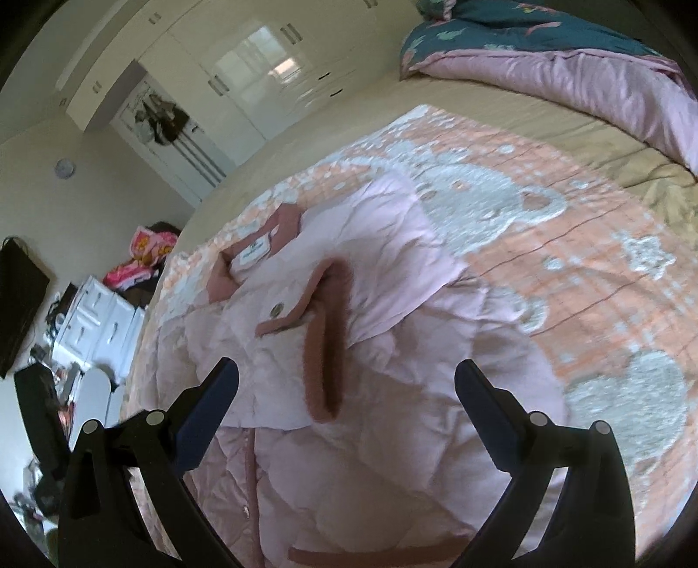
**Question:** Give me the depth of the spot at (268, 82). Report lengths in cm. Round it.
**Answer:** 181 centimetres

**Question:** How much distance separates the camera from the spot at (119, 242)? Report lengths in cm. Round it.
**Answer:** 173 centimetres

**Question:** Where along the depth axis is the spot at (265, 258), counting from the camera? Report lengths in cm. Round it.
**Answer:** 44 centimetres

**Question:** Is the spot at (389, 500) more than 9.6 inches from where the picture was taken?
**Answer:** nope

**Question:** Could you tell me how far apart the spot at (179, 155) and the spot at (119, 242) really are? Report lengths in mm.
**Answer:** 1391 millimetres

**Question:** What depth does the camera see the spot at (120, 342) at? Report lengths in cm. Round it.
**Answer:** 114 centimetres

